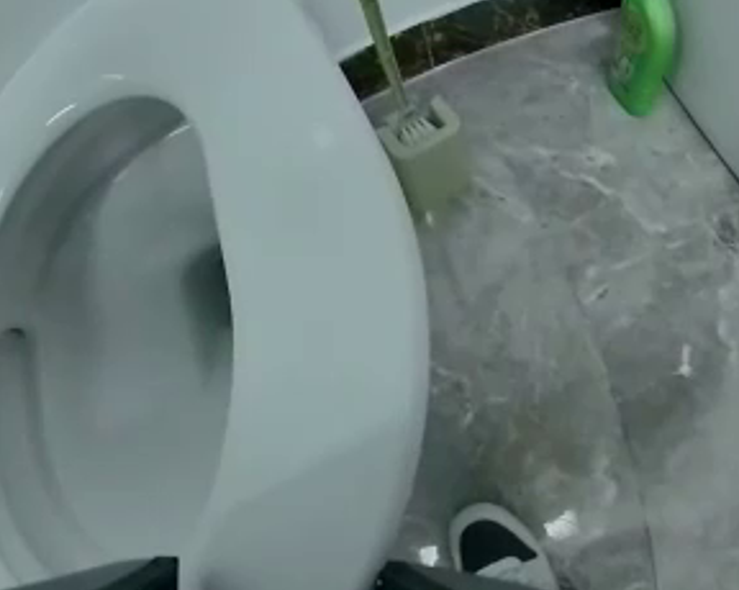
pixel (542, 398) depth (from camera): 18 inches
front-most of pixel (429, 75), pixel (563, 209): pixel (563, 209)
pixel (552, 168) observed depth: 21 inches
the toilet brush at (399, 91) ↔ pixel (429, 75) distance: 10 inches
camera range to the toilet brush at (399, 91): 18 inches
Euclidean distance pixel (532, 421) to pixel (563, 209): 11 inches
